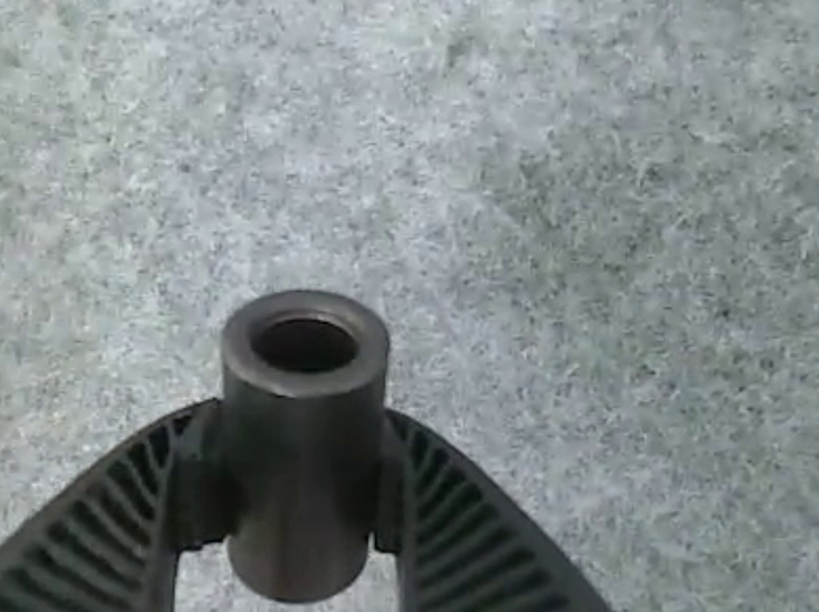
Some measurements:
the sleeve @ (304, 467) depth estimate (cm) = 11
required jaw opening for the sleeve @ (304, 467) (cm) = 2
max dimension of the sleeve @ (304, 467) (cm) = 4
